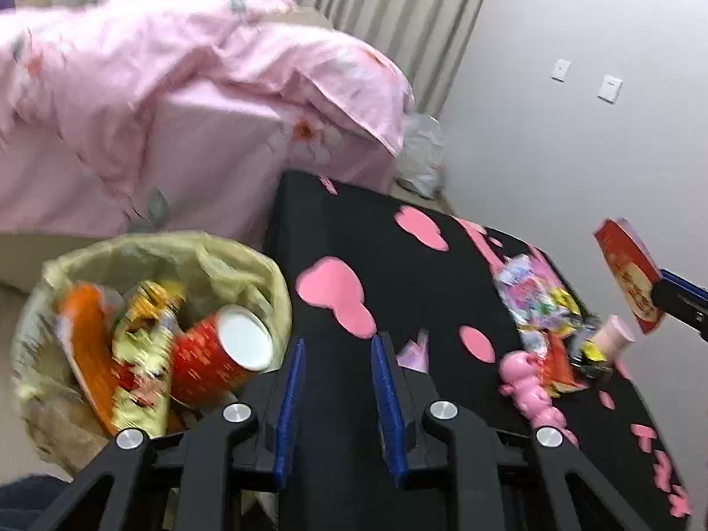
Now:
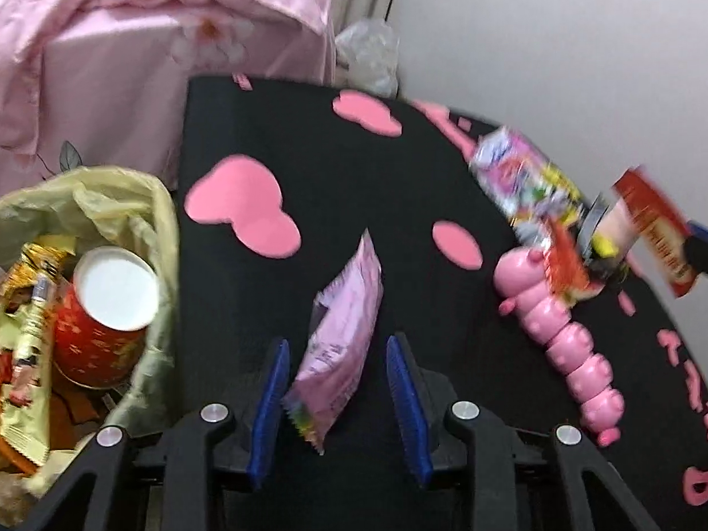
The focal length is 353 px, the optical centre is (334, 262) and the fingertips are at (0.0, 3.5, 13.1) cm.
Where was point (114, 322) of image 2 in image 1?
[243, 362]
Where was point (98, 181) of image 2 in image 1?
[219, 249]
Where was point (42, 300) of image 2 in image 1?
[170, 332]
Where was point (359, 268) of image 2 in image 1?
[411, 352]
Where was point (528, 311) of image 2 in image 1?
[521, 395]
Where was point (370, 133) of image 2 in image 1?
[424, 246]
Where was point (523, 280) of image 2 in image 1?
[520, 372]
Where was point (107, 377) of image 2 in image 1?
[209, 400]
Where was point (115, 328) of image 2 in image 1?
[243, 366]
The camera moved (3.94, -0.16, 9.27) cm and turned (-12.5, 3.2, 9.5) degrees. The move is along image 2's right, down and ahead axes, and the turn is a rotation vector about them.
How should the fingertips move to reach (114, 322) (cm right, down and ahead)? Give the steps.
Same point in image 1: (243, 362)
Lens distortion: too large to triangulate
Depth by eye ≈ 14.8 cm
Right of the camera ≈ -10.9 cm
Down from the camera ≈ 3.0 cm
Offset = (right, down, depth) - fingertips = (-10.9, 3.0, 14.8) - (0.0, 3.5, 13.1) = (-10.9, -0.5, 1.7) cm
If I closed now, would that point be between the fingertips? no
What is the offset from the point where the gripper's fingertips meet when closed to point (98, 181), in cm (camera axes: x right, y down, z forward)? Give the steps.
Same point in image 1: (219, 249)
Lens distortion: too large to triangulate
Depth by eye ≈ 20.7 cm
Right of the camera ≈ -16.9 cm
Down from the camera ≈ -5.8 cm
Offset = (right, down, depth) - fingertips = (-16.9, -5.8, 20.7) - (0.0, 3.5, 13.1) = (-16.9, -9.3, 7.6) cm
If I closed now, would that point be between the fingertips? no
